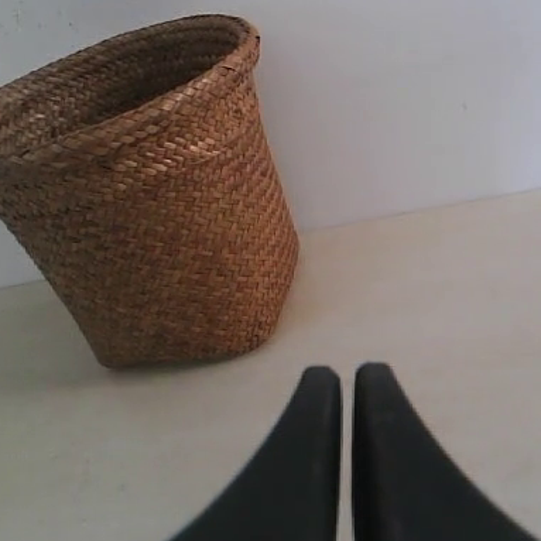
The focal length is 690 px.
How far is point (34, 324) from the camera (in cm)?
76.9
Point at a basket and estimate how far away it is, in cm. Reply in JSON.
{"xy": [123, 164], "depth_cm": 47.4}
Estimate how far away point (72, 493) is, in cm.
51.7
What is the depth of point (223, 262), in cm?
56.4
